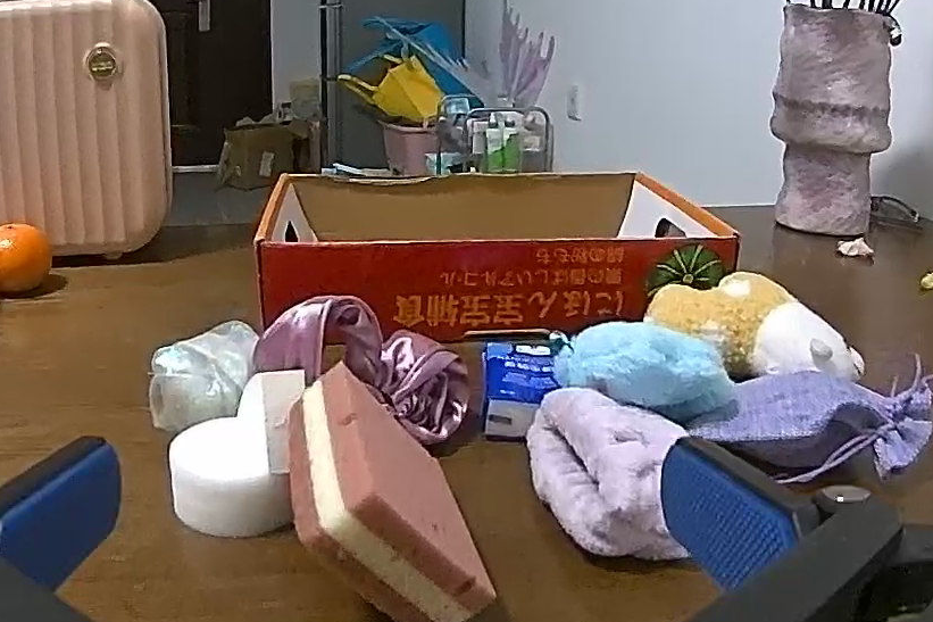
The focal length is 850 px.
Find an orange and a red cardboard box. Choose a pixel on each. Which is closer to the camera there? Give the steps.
Orange: at (15, 251), depth: about 63.7 cm
Red cardboard box: at (508, 251), depth: about 54.7 cm
Comparison: 54.7 < 63.7
Closer to the camera: red cardboard box
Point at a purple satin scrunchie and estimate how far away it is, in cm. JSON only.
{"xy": [419, 380], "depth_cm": 42.3}
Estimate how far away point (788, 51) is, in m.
0.826
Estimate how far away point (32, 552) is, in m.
0.105
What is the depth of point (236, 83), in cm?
502.6
